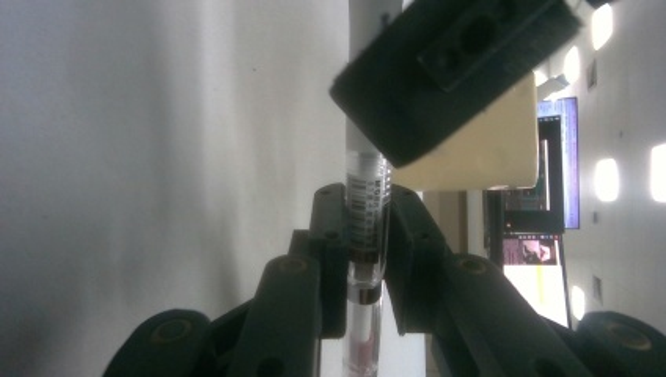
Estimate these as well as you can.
Is the printed label at (366, 208) located more distant from the camera compared to the cup at (492, 148)? Answer yes or no.
no
Is the surface at (230, 65) located more distant from the camera compared to the surface at (93, 234)? Answer yes or no.
yes
Is the surface at (225, 173) located more distant from the camera compared to the surface at (613, 79)? Answer yes or no.
no
Is the surface at (99, 156) located more distant from the camera compared to the surface at (239, 137)? Answer yes or no.
no
What's the distance from my viewpoint to the surface at (589, 241)? (Unit: cm) Roughly is fine. Number only.
288
So how far is the surface at (239, 137) from the cup at (492, 148)? (Unit: cm) Roughly is fine. Number only.
19
